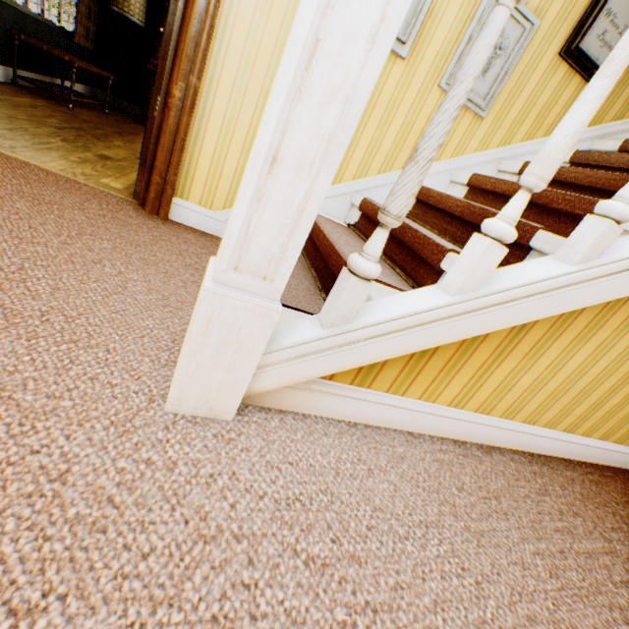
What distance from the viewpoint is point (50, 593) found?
53 centimetres

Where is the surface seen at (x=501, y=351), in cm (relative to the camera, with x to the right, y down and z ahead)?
(72, 14, 121)

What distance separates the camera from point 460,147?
241cm

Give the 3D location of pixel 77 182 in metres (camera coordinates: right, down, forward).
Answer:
(-1.58, -0.88, 2.10)

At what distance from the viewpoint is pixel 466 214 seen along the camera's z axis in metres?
1.72

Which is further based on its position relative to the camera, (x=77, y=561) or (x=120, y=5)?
(x=120, y=5)

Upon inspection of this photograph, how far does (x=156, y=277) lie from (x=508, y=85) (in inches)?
106

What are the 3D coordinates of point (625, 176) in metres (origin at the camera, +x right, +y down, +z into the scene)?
(1.67, -0.74, 1.69)

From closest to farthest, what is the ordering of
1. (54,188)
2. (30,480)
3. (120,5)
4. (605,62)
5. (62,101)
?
1. (30,480)
2. (605,62)
3. (54,188)
4. (62,101)
5. (120,5)

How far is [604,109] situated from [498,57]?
3.59 ft

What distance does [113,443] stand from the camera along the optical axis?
78 centimetres

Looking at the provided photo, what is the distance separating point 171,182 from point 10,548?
2037 millimetres

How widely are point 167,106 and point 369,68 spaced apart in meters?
1.83

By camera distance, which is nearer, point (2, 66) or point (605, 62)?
point (605, 62)

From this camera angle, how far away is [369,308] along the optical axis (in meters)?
1.00

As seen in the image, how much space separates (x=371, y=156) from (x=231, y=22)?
1.16m

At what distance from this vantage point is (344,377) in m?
1.12

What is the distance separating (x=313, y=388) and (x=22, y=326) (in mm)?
918

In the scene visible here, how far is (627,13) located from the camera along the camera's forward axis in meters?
2.15

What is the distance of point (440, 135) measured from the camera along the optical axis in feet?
2.43

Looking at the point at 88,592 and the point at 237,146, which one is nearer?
the point at 88,592

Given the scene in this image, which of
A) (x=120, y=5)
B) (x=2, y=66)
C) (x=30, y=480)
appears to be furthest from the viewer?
(x=120, y=5)

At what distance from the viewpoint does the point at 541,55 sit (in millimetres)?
2193
